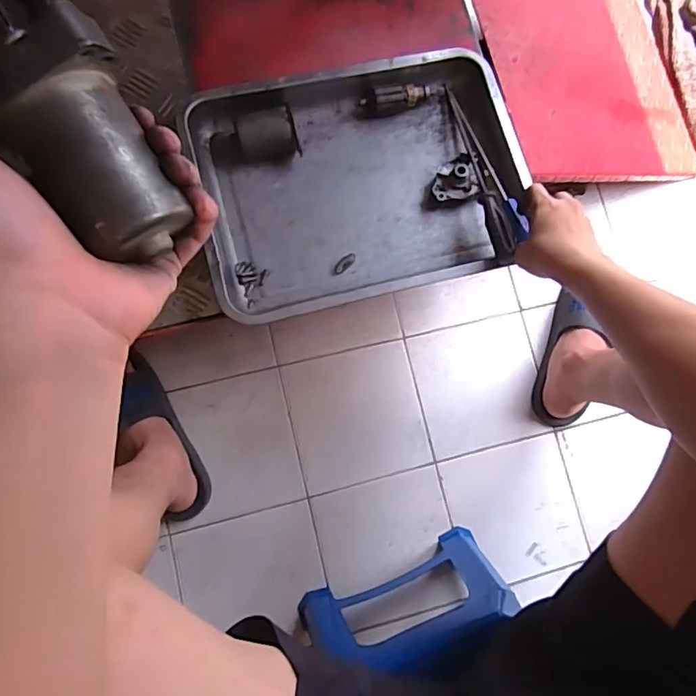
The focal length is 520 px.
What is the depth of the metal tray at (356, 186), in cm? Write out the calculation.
Edges: (206, 250), (532, 181)
True size: about 40.5 cm
Size in the image = sqrt((532 - 206)^2 + (250 - 181)^2) = 333 px
Distance = focal length * true size / size in the image = 520 * 40.5 / 333 = 63.2 cm
